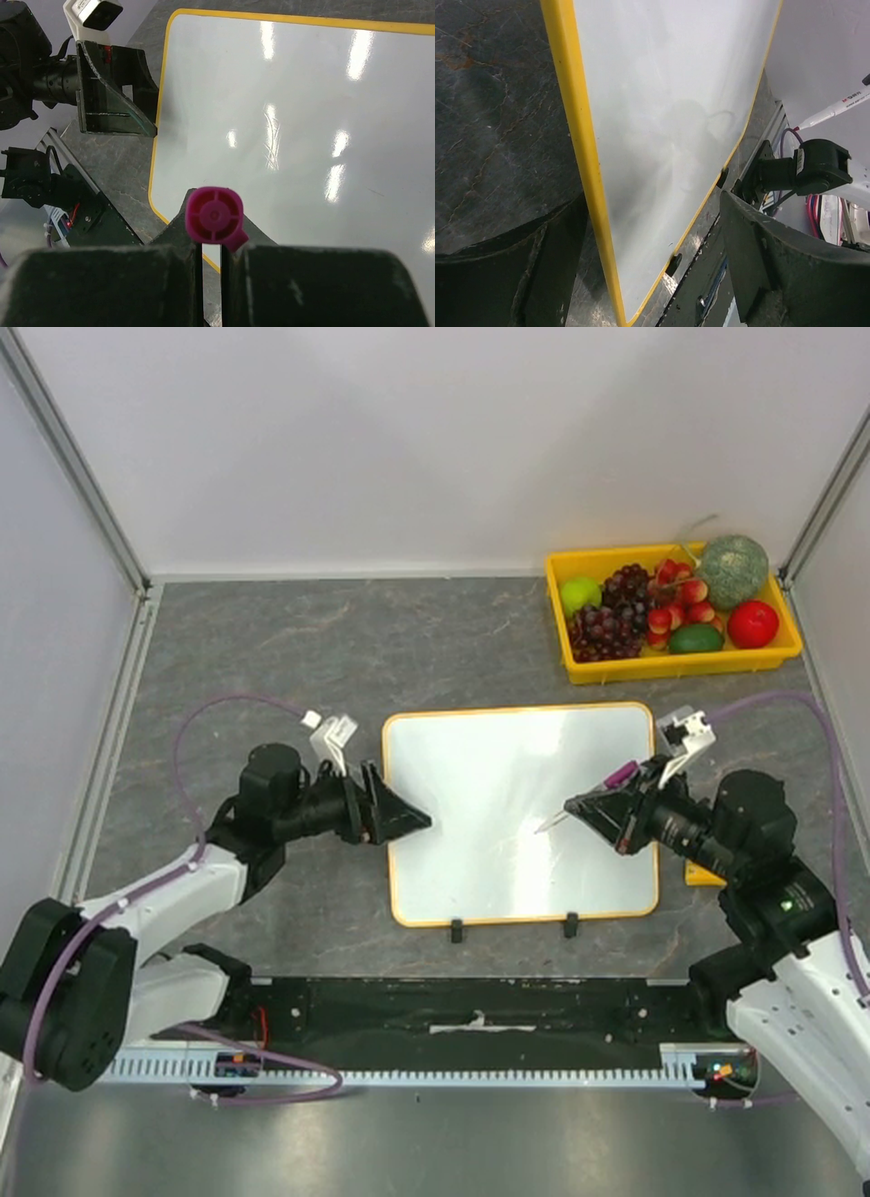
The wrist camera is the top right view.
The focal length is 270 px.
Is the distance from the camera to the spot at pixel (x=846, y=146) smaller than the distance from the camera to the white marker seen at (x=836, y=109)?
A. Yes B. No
B
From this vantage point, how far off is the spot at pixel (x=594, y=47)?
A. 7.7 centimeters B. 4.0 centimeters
A
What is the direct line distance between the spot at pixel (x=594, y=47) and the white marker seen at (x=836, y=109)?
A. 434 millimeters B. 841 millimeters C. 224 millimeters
C
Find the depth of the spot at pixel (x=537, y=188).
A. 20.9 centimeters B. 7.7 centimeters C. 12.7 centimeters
A
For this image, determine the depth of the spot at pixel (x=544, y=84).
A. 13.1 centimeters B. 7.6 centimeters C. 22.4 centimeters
C
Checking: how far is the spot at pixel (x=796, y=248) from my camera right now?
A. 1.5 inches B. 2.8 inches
B
